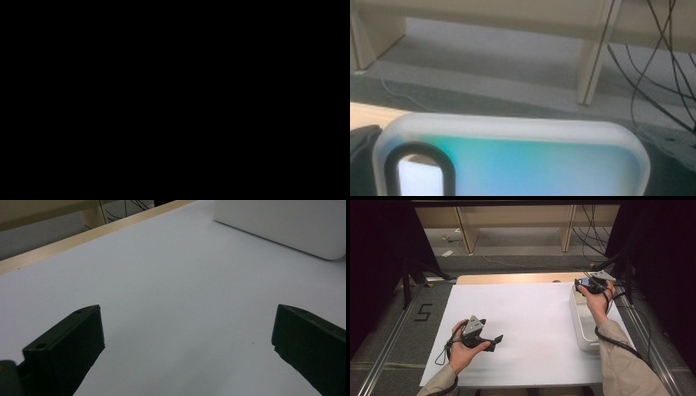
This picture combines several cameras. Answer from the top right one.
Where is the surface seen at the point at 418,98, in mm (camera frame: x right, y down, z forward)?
(-498, 2, 1496)

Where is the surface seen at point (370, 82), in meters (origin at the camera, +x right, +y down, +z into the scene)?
(-0.780, -0.083, 1.563)

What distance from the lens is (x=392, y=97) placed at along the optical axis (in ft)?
4.837

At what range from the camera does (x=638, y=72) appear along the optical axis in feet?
5.960

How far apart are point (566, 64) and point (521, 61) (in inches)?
10.50

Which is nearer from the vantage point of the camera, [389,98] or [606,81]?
[389,98]

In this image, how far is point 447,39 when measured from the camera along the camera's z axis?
2.126m

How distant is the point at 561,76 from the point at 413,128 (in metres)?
1.833

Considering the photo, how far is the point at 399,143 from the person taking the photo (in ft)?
0.221

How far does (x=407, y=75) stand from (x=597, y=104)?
0.987m

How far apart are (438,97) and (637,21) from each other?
36.21 inches

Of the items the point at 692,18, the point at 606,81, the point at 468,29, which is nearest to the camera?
the point at 692,18

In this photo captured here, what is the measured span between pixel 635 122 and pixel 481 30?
1264mm

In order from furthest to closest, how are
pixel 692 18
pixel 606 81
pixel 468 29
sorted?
pixel 468 29 → pixel 606 81 → pixel 692 18

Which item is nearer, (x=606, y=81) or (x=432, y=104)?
(x=432, y=104)

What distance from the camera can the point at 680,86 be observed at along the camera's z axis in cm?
168.9

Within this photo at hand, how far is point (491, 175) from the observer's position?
73 millimetres

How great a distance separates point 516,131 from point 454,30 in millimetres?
2300

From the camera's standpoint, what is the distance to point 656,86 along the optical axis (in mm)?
1833

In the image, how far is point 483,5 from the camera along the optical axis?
1.457 metres

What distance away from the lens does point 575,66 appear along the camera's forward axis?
6.608ft

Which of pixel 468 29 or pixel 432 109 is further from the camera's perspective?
pixel 468 29

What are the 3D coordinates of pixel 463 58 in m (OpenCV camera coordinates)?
(-0.358, -0.234, 1.919)
